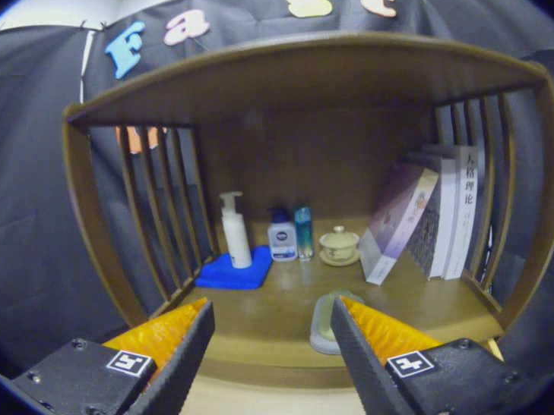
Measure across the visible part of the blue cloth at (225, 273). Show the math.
True span ~ 16.0 cm
Edge pixels: (196, 280), (271, 264)
Span in the image = sqrt((271 - 196)**2 + (280 - 264)**2) = 77 px
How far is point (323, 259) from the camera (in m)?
0.520
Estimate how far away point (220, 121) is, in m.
0.508
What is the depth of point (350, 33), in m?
0.141
